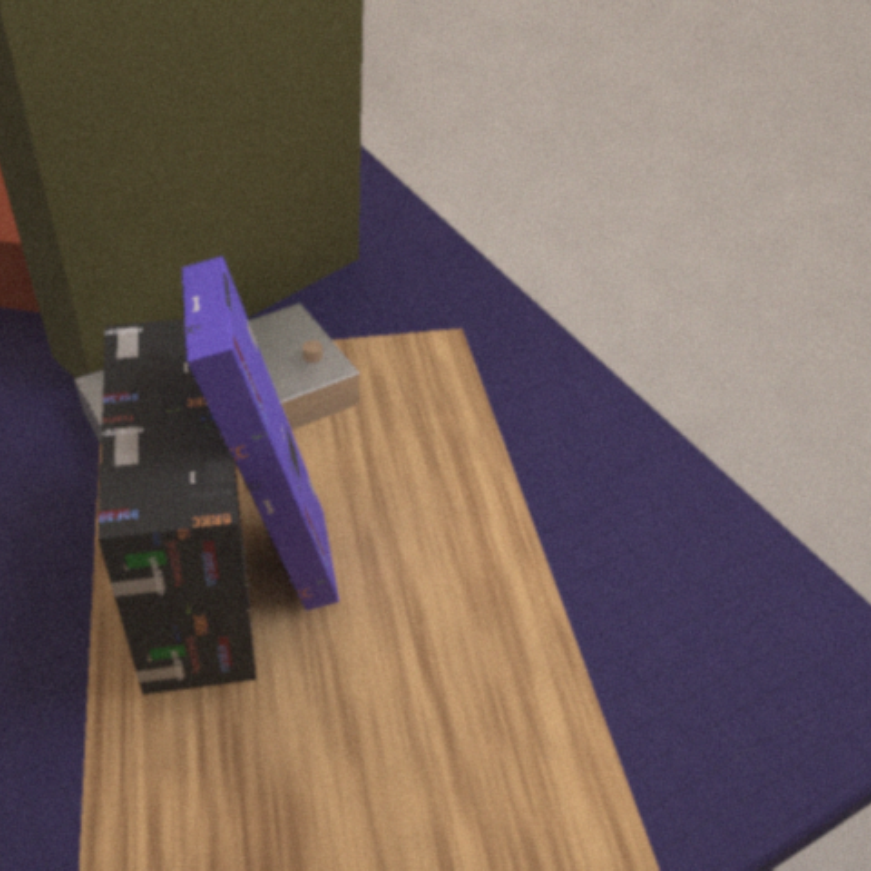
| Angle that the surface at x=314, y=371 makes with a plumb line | 89° |
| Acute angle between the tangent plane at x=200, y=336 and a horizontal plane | 13° |
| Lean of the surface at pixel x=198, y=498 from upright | 90° |
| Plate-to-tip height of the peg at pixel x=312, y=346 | 0.6 centimetres |
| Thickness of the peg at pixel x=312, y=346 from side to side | 1.0 centimetres |
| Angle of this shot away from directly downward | 45° |
